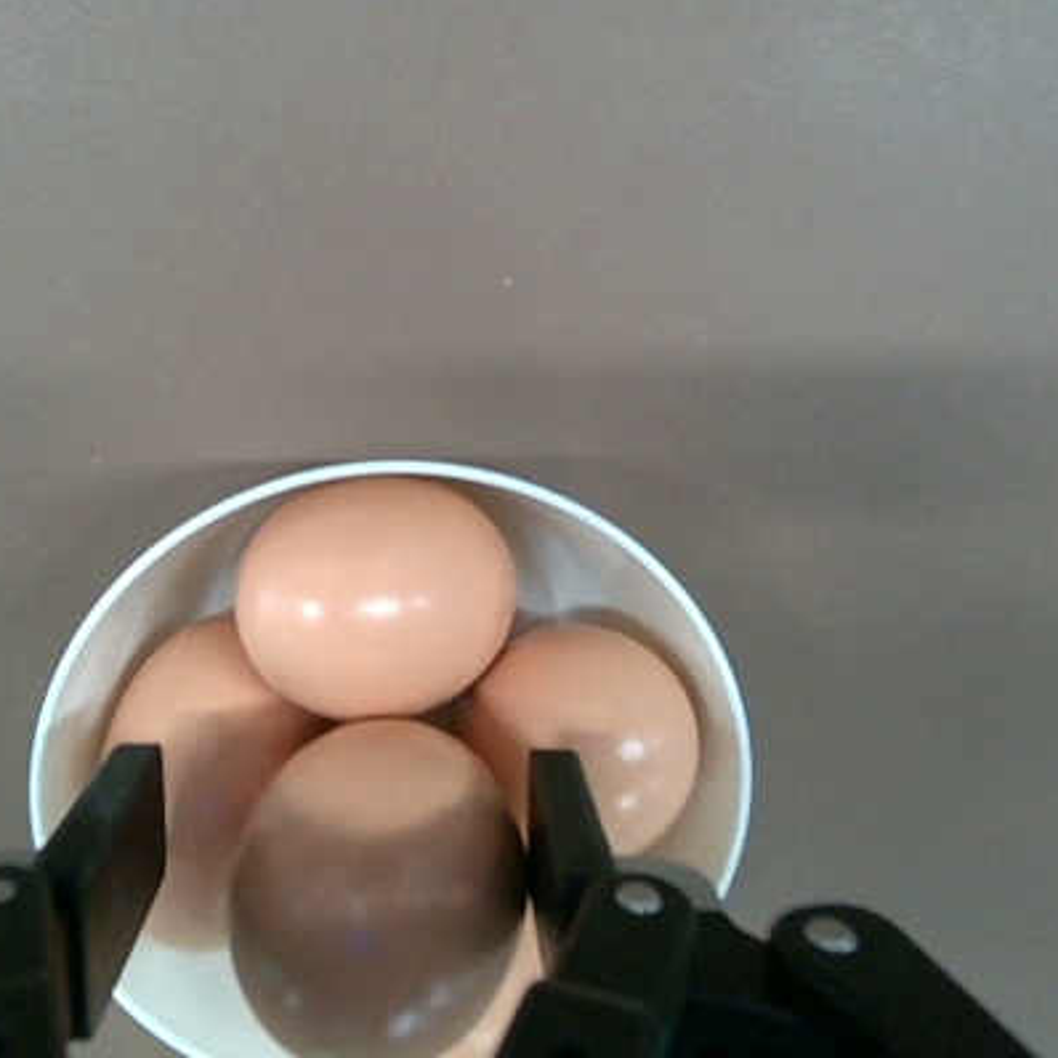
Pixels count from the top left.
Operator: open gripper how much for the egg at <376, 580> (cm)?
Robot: approximately 4.4 cm
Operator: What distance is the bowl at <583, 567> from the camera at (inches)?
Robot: approximately 7.1 in
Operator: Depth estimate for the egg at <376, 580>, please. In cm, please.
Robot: approximately 15.6 cm
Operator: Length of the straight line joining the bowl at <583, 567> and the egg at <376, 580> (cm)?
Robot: approximately 4.2 cm
